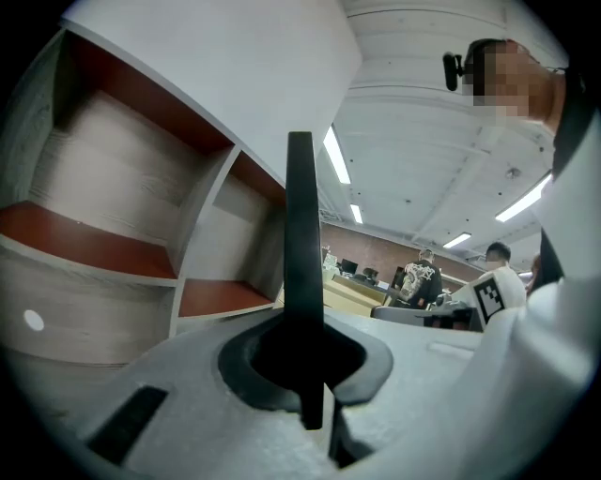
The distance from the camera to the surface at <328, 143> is 1523 mm.
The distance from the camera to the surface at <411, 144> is 1383 mm.
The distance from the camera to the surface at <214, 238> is 310 mm.
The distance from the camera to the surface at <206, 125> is 136 mm.
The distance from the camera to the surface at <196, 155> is 221 mm.
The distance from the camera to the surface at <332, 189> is 3480 mm.
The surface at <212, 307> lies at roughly 226 mm from the camera.
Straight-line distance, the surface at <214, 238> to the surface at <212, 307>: 161 mm.
